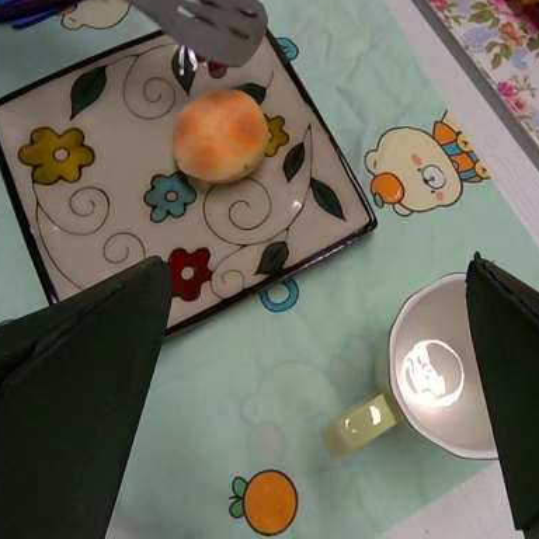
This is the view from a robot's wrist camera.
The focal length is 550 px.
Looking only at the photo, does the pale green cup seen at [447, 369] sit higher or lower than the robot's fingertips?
lower

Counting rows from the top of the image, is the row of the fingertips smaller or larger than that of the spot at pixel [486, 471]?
smaller

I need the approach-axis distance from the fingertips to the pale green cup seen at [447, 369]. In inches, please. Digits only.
2.4

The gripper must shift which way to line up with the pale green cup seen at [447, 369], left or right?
right

